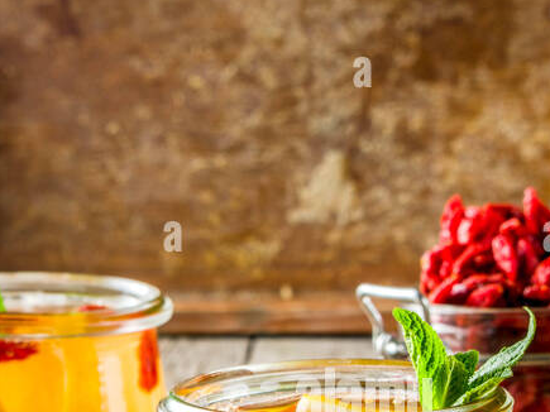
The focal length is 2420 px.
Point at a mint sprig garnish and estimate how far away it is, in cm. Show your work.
Location: (455, 368)
Edges: (411, 358), (511, 372)
Apparent size = sqrt((511 - 411)^2 + (372 - 358)^2) = 101 px
Real size: about 2.0 cm
Depth = focal length * real size / apparent size = 2420 * 2.0 / 101 = 47.9 cm
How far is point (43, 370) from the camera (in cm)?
55.6
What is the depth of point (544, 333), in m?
0.61
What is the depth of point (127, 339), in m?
0.57
